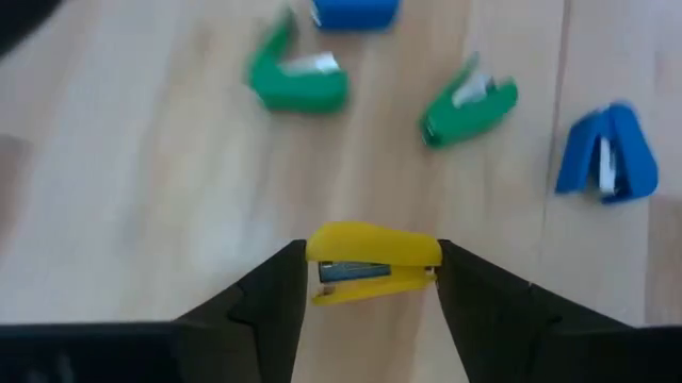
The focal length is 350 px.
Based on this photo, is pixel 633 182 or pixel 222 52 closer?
pixel 633 182

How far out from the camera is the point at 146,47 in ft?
0.519

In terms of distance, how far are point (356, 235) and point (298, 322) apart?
28 mm

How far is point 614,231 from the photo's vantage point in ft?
0.469

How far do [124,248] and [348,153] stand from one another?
101mm

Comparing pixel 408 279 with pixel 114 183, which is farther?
pixel 114 183

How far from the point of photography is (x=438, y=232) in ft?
0.468

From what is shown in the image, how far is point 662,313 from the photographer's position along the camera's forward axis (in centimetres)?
13.7

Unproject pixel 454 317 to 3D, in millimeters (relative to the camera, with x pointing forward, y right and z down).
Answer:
(91, 30, 33)

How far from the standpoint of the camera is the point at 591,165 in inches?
5.59

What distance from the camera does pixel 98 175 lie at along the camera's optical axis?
14.7 cm

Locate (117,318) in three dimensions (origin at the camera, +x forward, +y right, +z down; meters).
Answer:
(0.136, -0.090, 0.049)

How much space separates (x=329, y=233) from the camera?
0.101 meters

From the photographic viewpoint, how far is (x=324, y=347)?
0.135m

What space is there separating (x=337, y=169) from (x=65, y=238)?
11.7 cm

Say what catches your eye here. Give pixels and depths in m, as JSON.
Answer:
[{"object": "yellow stapler", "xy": [372, 261], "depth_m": 0.099}]

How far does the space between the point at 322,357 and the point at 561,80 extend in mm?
159

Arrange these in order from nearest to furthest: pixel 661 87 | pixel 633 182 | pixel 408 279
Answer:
1. pixel 408 279
2. pixel 633 182
3. pixel 661 87
